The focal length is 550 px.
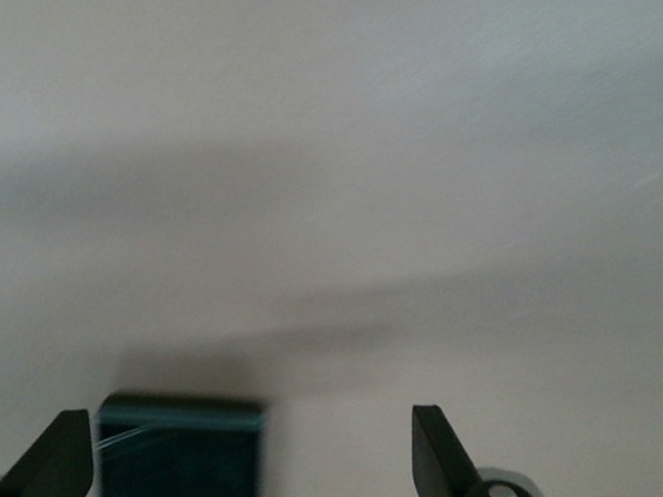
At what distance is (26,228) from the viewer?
219 millimetres

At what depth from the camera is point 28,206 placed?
0.712 feet

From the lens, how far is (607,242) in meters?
0.236

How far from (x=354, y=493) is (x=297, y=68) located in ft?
0.625

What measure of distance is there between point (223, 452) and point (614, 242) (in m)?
0.187

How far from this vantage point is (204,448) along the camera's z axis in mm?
232

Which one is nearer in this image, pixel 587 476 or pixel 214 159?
pixel 214 159

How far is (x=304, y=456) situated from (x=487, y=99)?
174mm

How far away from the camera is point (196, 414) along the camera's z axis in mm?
233

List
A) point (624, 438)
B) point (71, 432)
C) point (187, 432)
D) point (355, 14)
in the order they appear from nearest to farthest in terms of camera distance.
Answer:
point (71, 432), point (355, 14), point (187, 432), point (624, 438)

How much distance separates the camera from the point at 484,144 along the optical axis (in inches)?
8.80

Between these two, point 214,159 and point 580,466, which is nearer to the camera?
point 214,159

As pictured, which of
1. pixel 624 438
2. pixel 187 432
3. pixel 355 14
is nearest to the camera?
pixel 355 14

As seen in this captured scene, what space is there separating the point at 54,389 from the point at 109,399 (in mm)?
26

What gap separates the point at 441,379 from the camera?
0.246 metres

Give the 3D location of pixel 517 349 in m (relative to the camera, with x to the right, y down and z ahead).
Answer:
(0.080, 0.044, 0.245)

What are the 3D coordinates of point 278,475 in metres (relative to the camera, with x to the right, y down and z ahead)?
(-0.025, 0.103, 0.253)

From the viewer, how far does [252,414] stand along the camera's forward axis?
236 mm

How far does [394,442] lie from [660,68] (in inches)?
7.52

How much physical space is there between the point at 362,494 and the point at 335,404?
47mm

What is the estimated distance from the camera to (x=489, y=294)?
238 millimetres

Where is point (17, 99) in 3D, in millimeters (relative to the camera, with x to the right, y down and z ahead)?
(-127, -60, 207)
